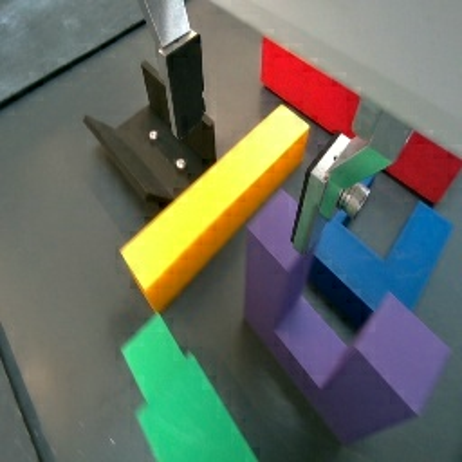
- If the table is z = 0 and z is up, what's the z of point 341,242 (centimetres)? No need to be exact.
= 3
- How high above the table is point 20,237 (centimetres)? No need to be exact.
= 0
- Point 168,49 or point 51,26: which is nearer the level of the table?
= point 51,26
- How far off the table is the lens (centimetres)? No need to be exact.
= 23
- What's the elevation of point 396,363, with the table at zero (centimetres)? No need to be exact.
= 10
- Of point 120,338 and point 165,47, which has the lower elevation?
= point 120,338
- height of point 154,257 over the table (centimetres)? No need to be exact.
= 4
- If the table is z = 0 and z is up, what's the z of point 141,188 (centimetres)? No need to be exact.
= 4
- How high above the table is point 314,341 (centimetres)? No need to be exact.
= 3
